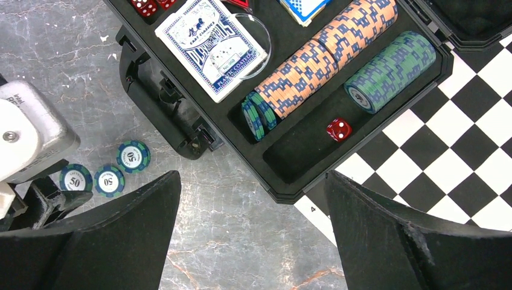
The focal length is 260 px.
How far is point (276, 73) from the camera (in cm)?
23.4
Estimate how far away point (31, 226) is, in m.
0.18
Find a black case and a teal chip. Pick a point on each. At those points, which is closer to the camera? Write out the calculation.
Black case: pixel (290, 159), depth ≈ 27.2 cm
Teal chip: pixel (134, 154), depth ≈ 31.4 cm
Compare the depths: 27.2 < 31.4
Closer to the camera: black case
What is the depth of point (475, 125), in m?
0.28
